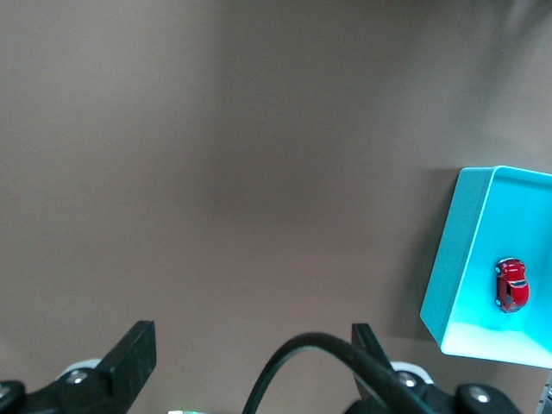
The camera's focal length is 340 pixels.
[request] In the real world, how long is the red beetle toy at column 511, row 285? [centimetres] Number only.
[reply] 9.7
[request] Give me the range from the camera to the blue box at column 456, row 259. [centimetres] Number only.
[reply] 51.7
